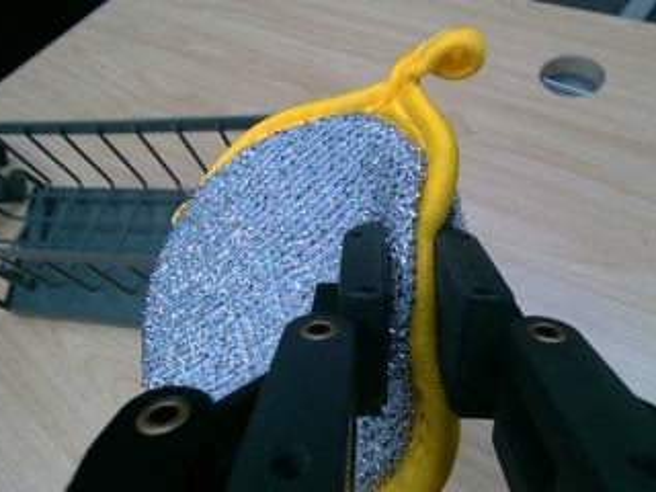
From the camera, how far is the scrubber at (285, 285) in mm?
104 millimeters
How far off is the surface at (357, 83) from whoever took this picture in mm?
393 millimeters
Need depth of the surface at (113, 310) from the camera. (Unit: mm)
316 millimeters
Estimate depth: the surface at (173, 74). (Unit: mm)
464 millimeters
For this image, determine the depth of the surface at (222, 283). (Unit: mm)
115 millimeters
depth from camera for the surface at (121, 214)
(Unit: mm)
336 millimeters
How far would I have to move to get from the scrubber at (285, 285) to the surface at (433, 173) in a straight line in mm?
43 millimeters
